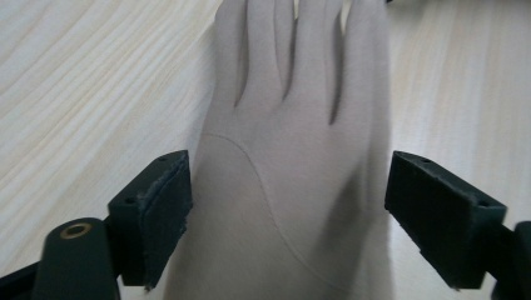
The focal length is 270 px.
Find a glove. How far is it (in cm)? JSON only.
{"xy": [284, 240], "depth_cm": 11.3}
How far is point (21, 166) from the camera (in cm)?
12.9
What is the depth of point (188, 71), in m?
0.16
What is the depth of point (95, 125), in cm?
14.1
